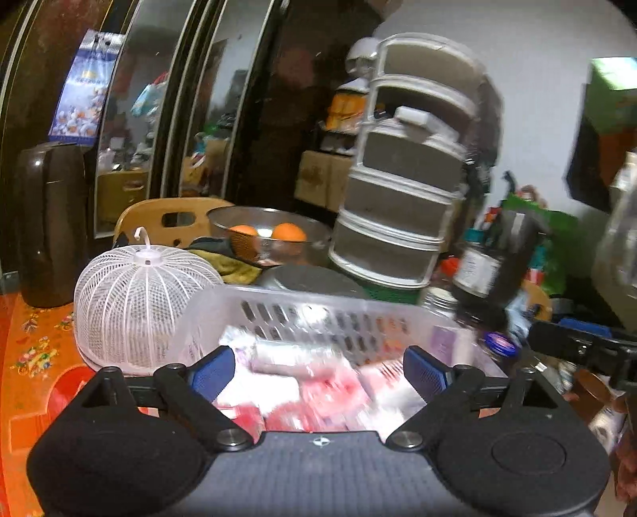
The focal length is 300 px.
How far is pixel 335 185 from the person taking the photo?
118.0cm

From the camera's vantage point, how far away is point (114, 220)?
0.906m

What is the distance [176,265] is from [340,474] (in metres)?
0.356

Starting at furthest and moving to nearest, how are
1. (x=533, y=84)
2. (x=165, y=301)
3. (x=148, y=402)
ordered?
(x=533, y=84) > (x=165, y=301) > (x=148, y=402)

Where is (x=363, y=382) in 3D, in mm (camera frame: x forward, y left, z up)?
(248, -40, -88)

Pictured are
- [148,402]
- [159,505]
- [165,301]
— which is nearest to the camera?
[159,505]

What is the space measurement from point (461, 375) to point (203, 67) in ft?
3.744

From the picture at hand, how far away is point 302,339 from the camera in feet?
1.021

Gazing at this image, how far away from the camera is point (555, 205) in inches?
35.87

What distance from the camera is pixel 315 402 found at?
23.6 centimetres

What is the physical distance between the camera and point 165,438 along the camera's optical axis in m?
0.053

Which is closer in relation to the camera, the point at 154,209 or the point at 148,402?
the point at 148,402

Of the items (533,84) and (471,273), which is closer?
(471,273)

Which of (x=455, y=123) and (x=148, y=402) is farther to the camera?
(x=455, y=123)

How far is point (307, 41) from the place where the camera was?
0.992 meters

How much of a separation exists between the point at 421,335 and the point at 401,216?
11.49 inches

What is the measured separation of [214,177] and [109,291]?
95.4 cm

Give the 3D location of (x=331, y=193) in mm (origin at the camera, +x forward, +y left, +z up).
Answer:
(1196, -57, 371)

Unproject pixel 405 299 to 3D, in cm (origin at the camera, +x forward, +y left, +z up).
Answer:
(59.2, -18.2, -3.5)

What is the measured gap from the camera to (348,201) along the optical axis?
2.029 ft

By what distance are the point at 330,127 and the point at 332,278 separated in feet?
3.203

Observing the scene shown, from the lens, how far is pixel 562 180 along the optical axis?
0.858 meters

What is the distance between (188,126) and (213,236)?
0.572m
